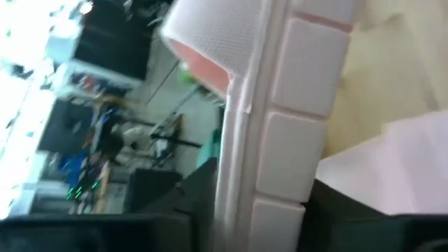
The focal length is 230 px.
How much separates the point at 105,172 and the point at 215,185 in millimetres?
3046

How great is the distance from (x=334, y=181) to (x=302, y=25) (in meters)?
0.256

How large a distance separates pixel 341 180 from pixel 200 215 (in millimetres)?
249

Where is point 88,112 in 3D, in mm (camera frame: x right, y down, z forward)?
(-1678, -193, 2746)

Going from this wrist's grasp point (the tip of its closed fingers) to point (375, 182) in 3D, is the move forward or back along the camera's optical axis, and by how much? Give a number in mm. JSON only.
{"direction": "forward", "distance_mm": 126}

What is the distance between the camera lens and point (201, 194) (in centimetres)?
6.9

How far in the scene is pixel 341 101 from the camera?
0.314 m

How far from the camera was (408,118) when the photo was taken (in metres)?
0.243

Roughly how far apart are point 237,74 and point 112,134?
3199 mm

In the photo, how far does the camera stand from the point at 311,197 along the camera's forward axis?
0.069 meters

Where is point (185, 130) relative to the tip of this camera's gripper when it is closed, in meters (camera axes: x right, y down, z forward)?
(-0.586, 0.014, 3.085)

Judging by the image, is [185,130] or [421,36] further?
[185,130]

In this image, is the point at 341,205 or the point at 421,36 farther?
the point at 421,36

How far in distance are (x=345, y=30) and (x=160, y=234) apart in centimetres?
6.8

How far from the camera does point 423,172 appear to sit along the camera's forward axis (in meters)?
0.176

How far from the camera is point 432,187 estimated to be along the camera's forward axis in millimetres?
168

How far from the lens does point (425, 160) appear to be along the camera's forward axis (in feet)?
0.587

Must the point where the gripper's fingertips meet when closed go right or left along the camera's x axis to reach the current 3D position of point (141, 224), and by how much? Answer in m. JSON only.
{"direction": "left", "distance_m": 0.023}

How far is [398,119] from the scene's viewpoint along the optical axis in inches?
9.86

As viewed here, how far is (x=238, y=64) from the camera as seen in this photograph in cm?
6.4

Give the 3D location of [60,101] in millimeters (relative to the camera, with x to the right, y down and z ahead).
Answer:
(-1911, -312, 2591)

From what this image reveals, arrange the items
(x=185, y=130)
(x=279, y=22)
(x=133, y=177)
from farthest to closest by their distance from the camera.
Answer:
(x=185, y=130) → (x=133, y=177) → (x=279, y=22)

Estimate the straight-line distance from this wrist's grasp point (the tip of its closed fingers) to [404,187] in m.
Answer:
0.191

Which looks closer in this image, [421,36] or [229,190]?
[229,190]

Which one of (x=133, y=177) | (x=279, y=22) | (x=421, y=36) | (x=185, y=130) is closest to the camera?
(x=279, y=22)

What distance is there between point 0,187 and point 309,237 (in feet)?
15.526

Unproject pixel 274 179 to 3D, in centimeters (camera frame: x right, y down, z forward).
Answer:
(1.4, 1.5, 6.5)
